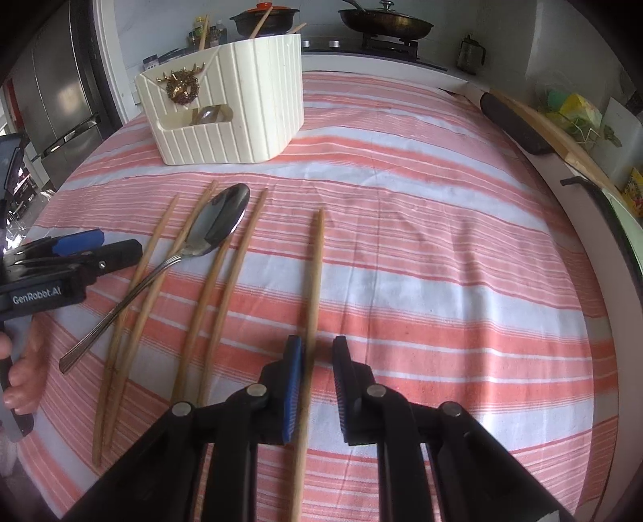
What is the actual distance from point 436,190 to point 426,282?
103 millimetres

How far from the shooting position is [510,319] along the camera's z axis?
12.7 cm

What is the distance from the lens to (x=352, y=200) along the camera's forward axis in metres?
0.18

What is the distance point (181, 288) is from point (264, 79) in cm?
17.6

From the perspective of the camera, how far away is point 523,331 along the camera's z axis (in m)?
0.12

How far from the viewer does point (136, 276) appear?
0.492 ft

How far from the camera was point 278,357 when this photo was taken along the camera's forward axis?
12.3 centimetres

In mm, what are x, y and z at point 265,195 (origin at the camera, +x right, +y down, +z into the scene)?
(-41, -66, 189)

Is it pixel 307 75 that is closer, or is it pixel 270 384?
pixel 270 384

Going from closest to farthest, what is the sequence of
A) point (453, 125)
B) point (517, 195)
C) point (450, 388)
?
point (450, 388)
point (517, 195)
point (453, 125)

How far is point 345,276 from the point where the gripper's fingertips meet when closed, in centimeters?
4.5

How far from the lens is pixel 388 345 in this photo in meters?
0.13

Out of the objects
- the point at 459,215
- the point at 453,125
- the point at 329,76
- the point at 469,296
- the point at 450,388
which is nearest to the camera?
the point at 450,388

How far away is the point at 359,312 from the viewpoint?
137 mm

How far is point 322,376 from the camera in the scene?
0.389 ft

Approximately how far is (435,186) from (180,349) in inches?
9.38

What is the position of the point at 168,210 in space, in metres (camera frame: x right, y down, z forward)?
(-0.134, -0.060, 0.187)

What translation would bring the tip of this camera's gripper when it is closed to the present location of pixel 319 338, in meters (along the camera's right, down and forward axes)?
(0.000, -0.004, 0.000)

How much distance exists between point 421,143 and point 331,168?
13.0cm

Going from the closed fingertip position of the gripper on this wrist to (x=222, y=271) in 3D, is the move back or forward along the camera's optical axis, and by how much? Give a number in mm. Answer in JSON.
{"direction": "forward", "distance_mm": 23}

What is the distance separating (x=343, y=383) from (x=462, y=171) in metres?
0.25

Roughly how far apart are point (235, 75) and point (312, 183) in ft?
0.38

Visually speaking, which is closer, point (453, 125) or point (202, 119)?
point (202, 119)

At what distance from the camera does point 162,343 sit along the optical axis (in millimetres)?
126

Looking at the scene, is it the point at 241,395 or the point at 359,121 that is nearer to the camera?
the point at 241,395

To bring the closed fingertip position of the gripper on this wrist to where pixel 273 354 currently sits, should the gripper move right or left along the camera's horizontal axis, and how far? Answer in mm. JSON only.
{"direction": "left", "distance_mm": 24}

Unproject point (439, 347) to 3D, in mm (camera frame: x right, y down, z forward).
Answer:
(69, 39, 122)
